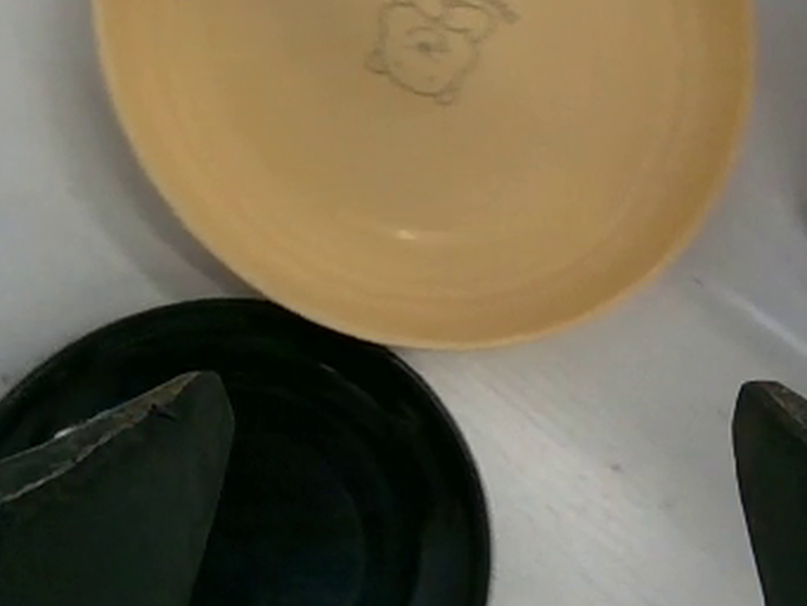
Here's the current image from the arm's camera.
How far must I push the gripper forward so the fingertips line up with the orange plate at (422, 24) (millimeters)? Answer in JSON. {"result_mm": 169}
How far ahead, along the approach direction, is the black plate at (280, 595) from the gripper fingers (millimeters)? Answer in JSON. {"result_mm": 19}
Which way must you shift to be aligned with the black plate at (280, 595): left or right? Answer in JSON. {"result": "left"}
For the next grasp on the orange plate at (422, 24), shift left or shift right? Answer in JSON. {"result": "left"}
